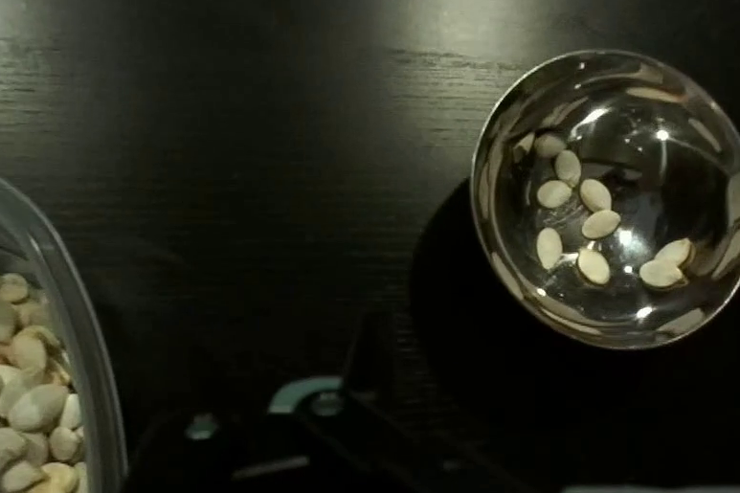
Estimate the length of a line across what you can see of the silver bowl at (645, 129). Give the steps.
Real size ≈ 12.1 cm
Opposite edges: (507, 92), (722, 307)
Apparent size = √((722 - 507)² + (307 - 92)²) = 304 px
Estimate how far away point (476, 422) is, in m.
0.315
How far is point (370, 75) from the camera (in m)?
0.328
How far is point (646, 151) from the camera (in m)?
0.318
